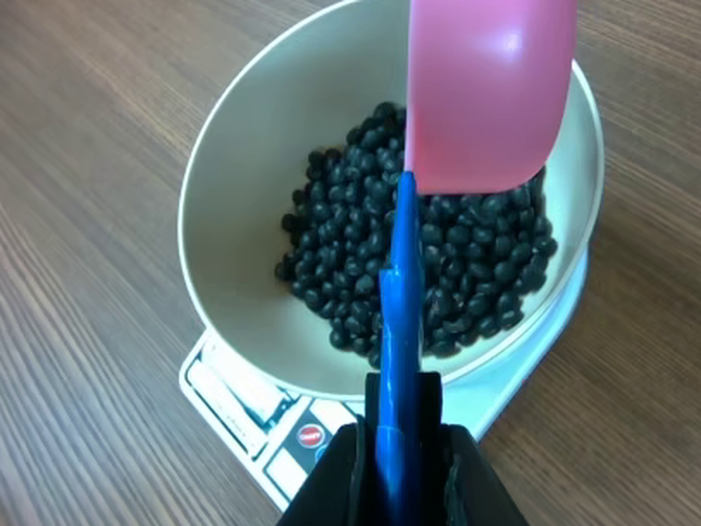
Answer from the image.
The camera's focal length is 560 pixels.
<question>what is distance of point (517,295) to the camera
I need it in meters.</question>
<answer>0.225 meters</answer>
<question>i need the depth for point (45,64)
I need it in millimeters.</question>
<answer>497 millimeters</answer>
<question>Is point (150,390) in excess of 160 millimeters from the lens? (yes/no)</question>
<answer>Yes</answer>
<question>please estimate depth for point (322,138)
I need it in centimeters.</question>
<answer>28.4 centimeters</answer>
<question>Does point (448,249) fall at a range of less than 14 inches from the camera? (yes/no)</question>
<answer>Yes</answer>
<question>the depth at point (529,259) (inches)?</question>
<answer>8.9 inches</answer>
